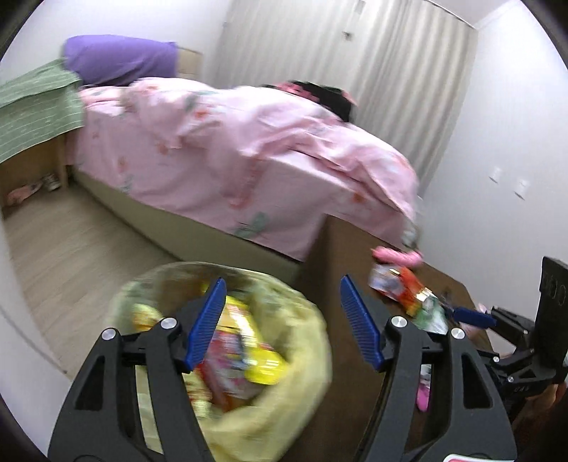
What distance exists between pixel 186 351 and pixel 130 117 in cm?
89.3

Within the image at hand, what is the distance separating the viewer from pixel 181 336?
69mm

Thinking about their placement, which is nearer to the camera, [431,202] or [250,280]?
[250,280]

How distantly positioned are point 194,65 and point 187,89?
191.8 centimetres

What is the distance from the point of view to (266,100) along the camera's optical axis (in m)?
0.521

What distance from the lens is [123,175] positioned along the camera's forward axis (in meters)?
0.735

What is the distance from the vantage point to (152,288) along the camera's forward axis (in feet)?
0.737

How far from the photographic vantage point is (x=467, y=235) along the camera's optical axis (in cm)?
101.0

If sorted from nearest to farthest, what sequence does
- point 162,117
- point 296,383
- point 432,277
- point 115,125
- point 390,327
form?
1. point 390,327
2. point 296,383
3. point 432,277
4. point 162,117
5. point 115,125

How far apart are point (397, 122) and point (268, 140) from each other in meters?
1.926

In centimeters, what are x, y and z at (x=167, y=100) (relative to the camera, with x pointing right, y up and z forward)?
(-32.4, 36.0, 48.2)

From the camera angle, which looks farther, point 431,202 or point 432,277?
point 431,202

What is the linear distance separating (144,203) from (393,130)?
2.180 meters

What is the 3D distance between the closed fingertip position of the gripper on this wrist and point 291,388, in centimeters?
11.7

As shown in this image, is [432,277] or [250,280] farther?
[432,277]

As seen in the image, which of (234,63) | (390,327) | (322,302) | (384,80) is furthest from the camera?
(234,63)

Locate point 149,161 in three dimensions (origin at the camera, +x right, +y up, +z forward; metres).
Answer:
(-0.473, 0.233, 0.654)

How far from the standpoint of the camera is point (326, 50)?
166.2cm

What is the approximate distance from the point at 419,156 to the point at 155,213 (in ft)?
7.594

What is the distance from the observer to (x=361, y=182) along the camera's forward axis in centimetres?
50.6

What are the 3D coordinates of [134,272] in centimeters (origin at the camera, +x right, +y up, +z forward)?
(-60.0, -18.6, 72.9)

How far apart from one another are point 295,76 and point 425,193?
1.821m

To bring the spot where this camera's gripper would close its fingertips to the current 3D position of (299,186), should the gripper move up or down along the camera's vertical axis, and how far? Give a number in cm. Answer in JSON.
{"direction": "up", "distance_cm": 13.6}

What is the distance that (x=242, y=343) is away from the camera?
185 millimetres

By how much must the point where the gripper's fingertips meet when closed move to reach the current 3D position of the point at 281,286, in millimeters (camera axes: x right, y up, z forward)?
(0, -48, 162)

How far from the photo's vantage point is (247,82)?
2066mm

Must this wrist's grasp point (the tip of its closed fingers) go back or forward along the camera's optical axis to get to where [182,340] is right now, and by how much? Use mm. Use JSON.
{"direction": "back", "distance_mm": 64}
